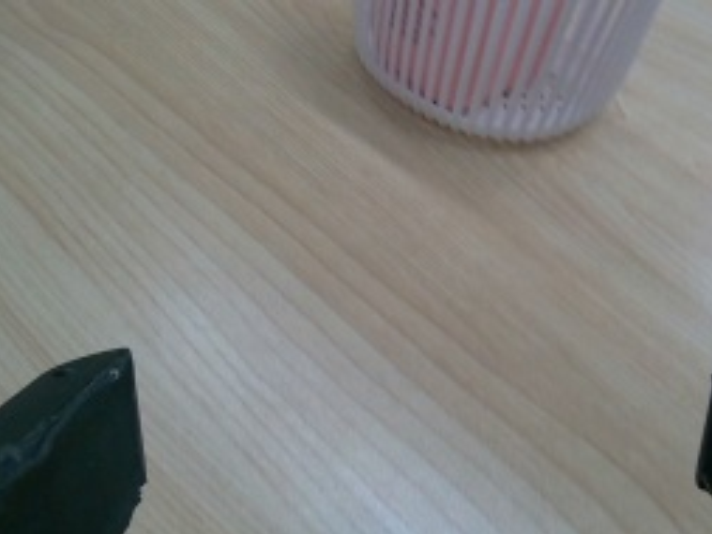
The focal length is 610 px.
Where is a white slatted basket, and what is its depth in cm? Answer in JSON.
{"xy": [507, 66], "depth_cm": 22.6}
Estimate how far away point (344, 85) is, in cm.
27.9
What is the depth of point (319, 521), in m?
0.169
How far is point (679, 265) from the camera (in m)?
0.230
